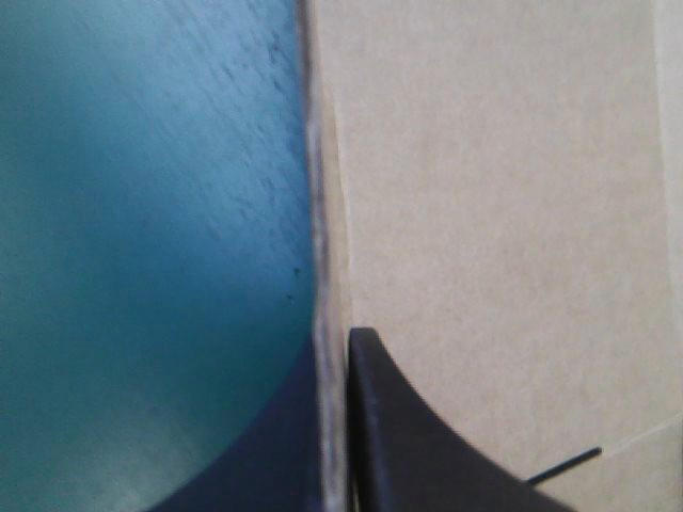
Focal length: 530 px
Q1. How far is the spot at (154, 282) from me, looking through this camera, in centimetres? Digits only.
A1. 26.3

Q2. I want the one farther from the camera, the spot at (116, 41) or the spot at (429, 428).
A2. spot at (116, 41)

Q3. Find the real distance, not the image one, between the spot at (429, 428) and the spot at (116, 41). I need it in centimetres. Digits only.
A3. 26.5

